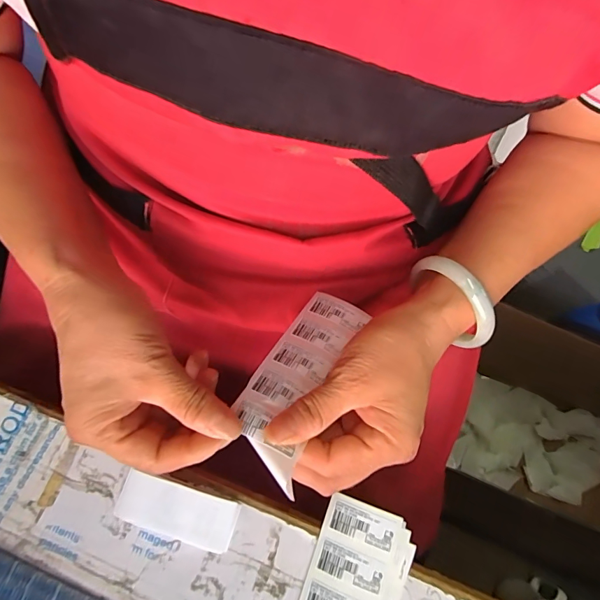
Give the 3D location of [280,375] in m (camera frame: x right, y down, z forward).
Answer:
(-0.012, 0.048, 0.255)

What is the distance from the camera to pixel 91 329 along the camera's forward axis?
0.207 meters

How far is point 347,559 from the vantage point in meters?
0.265

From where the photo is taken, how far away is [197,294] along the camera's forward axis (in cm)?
32.1

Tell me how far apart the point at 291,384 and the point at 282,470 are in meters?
0.053

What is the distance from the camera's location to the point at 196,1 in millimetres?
156

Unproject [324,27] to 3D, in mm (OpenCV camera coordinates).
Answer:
(10, -115, 168)

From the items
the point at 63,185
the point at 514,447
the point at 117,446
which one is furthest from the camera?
the point at 514,447

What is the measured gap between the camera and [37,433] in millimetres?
292

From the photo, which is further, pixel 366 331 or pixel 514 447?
pixel 514 447

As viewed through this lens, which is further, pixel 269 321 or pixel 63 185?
pixel 269 321

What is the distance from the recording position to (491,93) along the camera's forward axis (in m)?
0.193

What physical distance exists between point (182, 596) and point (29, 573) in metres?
0.104

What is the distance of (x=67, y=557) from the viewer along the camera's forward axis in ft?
0.887

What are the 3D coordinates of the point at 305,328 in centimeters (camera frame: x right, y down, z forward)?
(0.4, 2.0, 28.3)

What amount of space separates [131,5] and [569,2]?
0.567ft

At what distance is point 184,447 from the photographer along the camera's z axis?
223 millimetres

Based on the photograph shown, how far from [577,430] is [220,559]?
1.033 meters

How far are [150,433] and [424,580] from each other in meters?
0.207

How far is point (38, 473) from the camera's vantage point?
285 millimetres

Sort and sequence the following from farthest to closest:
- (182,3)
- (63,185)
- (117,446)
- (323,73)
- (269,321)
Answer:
(269,321) → (63,185) → (117,446) → (323,73) → (182,3)

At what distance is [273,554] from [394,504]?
0.134 meters

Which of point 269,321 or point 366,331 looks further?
point 269,321
